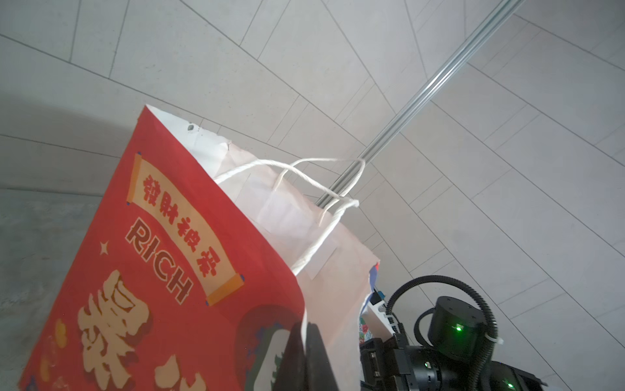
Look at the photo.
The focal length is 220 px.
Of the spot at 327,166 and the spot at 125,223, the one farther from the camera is the spot at 327,166.
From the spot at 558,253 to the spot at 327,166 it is 63.3 centimeters.
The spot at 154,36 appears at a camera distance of 29.4 centimeters.
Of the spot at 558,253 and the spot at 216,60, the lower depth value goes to the spot at 216,60.
